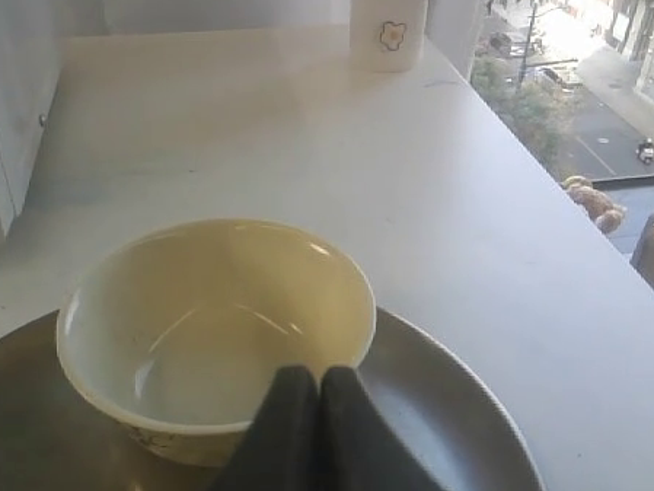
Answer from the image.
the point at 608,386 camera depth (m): 0.350
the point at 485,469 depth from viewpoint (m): 0.295
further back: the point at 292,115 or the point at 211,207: point at 292,115
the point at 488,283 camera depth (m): 0.413
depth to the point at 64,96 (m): 0.601
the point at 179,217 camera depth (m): 0.457
